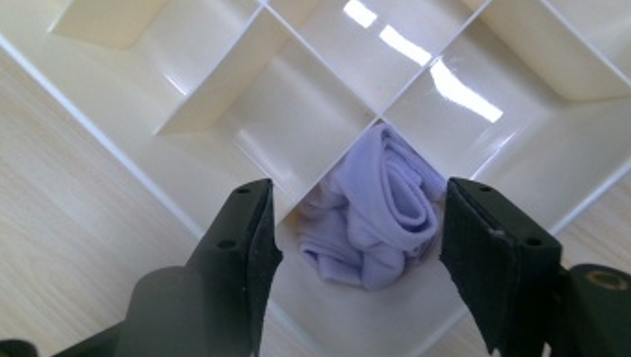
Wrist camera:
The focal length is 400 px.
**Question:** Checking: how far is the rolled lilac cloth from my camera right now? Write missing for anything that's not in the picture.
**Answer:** 13.9 cm

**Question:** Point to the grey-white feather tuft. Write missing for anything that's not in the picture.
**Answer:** missing

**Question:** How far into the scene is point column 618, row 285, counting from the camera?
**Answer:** 6.3 cm

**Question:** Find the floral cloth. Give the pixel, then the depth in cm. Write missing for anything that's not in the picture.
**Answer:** missing

